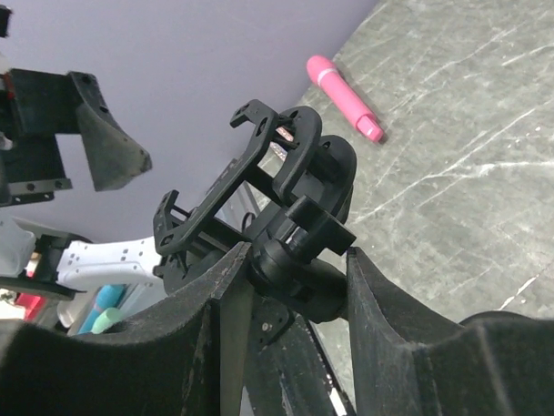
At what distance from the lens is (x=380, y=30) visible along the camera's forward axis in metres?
0.572

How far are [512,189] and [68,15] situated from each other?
2.018 ft

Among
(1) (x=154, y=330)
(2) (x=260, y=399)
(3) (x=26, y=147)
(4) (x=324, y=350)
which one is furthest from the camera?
(2) (x=260, y=399)

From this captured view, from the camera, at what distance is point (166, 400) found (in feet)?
0.206

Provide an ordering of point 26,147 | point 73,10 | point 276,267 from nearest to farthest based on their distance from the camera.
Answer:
point 276,267
point 26,147
point 73,10

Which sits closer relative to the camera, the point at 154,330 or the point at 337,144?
the point at 154,330

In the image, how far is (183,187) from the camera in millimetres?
799

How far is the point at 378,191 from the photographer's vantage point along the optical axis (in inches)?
18.06

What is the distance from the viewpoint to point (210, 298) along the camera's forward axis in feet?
0.309

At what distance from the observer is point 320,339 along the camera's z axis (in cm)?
44.6

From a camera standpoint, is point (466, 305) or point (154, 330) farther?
point (466, 305)

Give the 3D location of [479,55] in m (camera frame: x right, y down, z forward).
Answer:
(0.227, -0.171, 0.417)

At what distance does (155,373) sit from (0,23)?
1.208 feet

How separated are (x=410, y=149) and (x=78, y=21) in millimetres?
500

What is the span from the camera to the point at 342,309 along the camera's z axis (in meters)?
0.147

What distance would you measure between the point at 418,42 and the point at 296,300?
47.1cm

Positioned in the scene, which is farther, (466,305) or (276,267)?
(466,305)

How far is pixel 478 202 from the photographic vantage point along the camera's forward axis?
35.8 centimetres

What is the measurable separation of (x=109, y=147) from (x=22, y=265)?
36.8 cm

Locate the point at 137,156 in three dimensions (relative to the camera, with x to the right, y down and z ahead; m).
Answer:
(-0.097, -0.037, 0.288)

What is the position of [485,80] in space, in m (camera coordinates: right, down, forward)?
(0.223, -0.137, 0.399)

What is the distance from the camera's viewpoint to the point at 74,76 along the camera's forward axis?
1.099 feet

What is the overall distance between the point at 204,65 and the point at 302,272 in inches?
23.99
